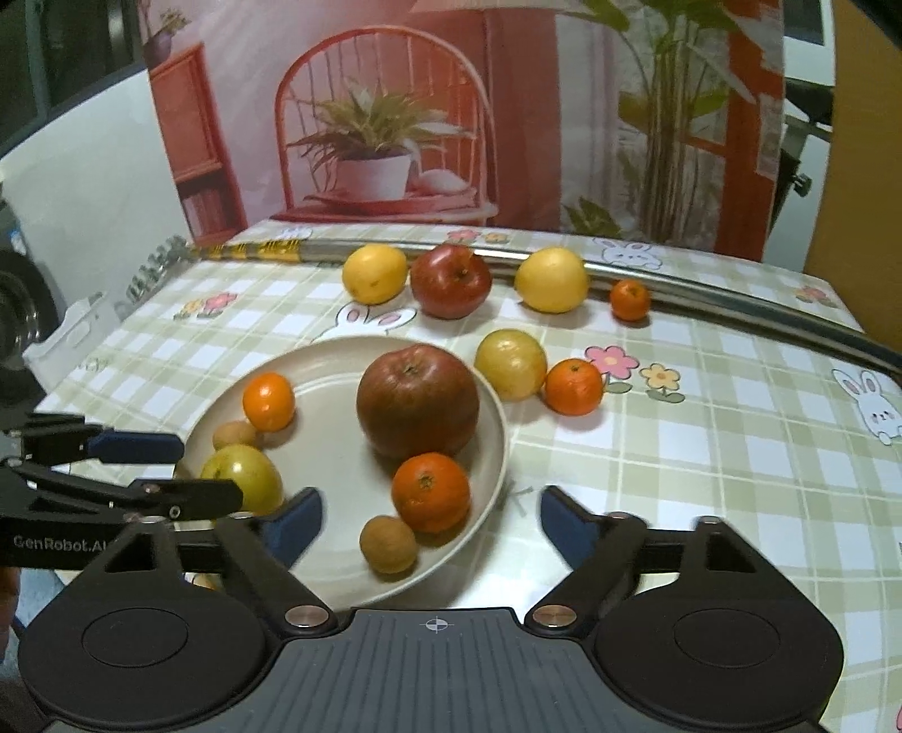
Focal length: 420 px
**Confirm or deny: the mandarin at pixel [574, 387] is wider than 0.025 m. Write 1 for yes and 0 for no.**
1

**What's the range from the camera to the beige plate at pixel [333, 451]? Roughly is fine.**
~0.25 m

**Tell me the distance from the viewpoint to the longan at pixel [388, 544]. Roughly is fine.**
~0.17 m

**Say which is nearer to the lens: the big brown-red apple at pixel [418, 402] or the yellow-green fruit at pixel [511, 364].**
The big brown-red apple

